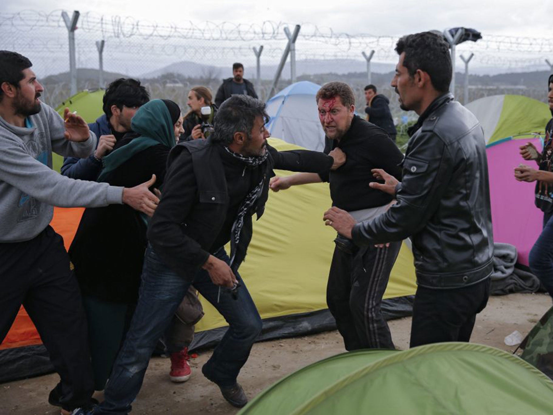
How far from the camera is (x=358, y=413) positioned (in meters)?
1.69

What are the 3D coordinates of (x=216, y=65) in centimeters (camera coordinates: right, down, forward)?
(-124, -297, 1279)

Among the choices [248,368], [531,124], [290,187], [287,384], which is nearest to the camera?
[287,384]

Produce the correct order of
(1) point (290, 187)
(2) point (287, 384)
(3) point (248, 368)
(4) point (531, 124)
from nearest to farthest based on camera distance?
(2) point (287, 384)
(3) point (248, 368)
(1) point (290, 187)
(4) point (531, 124)

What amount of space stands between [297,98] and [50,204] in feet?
25.6

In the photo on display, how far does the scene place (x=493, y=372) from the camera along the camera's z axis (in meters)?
1.90

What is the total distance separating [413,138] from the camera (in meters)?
2.46

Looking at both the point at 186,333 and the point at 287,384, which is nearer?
the point at 287,384

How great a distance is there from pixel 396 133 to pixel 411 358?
478 inches

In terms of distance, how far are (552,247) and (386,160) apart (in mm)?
1546

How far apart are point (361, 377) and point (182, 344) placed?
6.69ft

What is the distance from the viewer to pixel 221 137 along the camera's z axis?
2791 mm

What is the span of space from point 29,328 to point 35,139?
1.42 metres

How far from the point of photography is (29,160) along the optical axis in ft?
8.62

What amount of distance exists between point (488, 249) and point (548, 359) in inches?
43.1

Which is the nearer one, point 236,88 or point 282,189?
point 282,189

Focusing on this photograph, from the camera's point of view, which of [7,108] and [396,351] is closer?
[396,351]

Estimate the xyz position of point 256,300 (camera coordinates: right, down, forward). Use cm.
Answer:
(-14, 66, 433)

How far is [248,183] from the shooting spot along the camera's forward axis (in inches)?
114

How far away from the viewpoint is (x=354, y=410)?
5.57 ft

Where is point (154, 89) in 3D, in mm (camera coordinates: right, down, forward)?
(-3731, -3632, 18766)

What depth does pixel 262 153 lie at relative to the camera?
2877 millimetres

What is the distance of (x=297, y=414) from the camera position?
1677 mm
